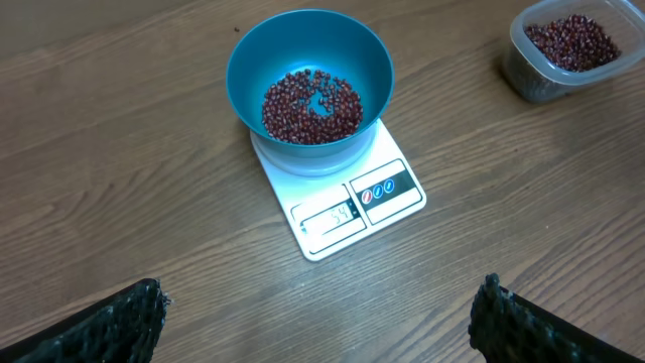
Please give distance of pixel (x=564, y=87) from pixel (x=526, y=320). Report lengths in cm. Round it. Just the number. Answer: 41
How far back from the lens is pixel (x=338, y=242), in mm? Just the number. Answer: 351
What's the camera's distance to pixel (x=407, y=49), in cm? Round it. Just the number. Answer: 47
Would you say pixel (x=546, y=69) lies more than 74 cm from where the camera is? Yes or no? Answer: no
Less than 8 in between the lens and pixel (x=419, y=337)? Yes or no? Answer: no
